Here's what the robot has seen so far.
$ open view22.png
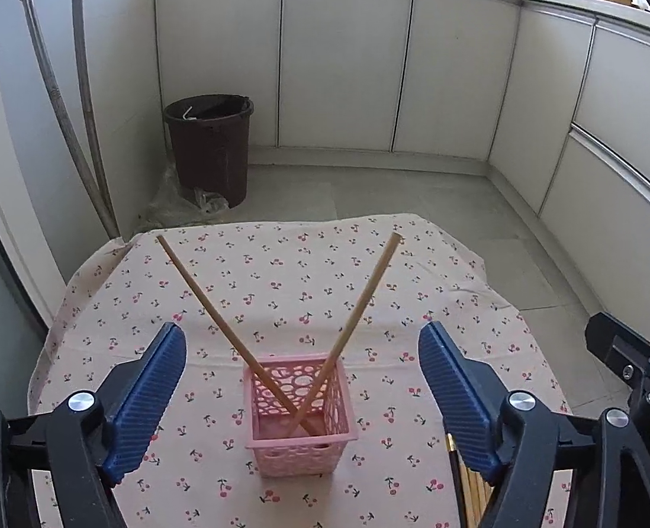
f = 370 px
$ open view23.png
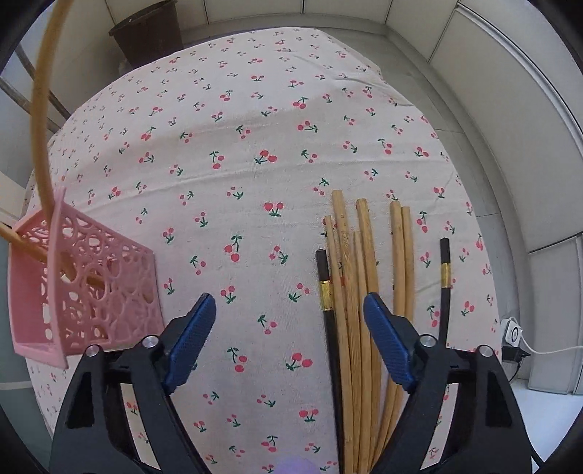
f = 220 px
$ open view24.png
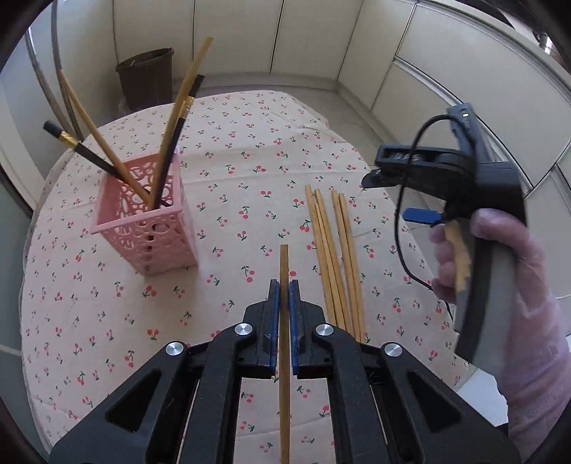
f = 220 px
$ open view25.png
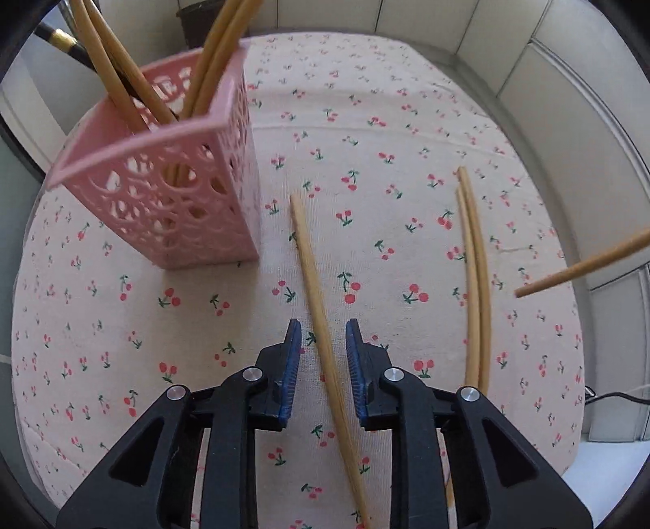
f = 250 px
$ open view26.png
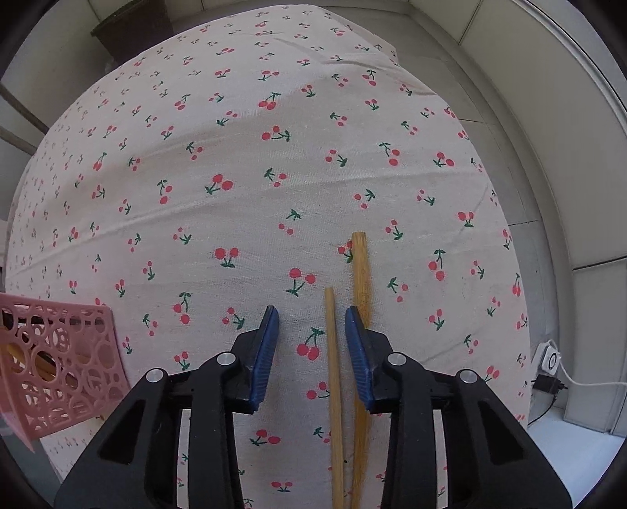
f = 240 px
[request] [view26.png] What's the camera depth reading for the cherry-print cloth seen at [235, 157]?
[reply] The camera is 14 centimeters from the cherry-print cloth seen at [235, 157].
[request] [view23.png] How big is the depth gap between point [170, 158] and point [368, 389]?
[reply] Roughly 4 centimeters.
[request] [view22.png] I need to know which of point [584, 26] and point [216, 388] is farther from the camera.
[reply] The farther one is point [584, 26].
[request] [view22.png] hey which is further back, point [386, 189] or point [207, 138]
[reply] Point [386, 189] is deeper.
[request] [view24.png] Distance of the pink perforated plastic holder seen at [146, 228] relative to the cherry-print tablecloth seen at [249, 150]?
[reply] 21 centimeters or so.
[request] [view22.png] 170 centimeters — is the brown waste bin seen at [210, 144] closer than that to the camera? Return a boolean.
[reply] true
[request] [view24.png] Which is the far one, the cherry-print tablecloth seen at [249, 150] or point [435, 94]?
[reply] Point [435, 94], it's more distant.
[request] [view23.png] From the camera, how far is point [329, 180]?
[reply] Somewhere near 17 centimeters.
